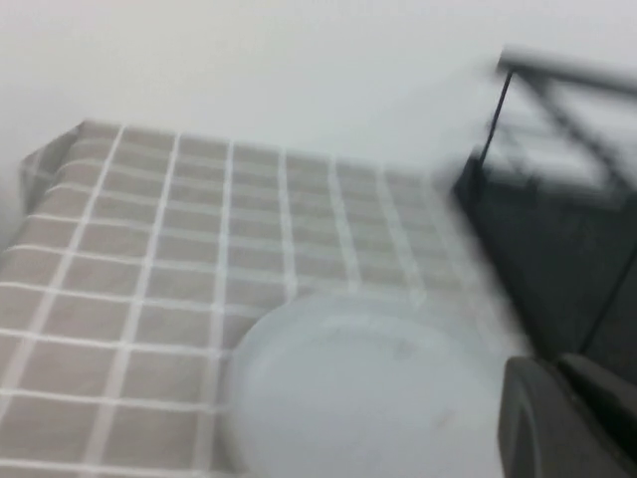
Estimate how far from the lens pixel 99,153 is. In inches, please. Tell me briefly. Estimated at 20.9 in.
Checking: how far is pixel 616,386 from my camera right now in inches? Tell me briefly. The depth is 3.8 in.
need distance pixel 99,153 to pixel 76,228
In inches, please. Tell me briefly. Looks like 5.0 in.
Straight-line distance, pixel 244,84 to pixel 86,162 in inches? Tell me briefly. approx 6.4 in
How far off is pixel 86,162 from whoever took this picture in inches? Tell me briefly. Depth: 20.1 in.
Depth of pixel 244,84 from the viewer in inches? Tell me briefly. That's 22.3 in.
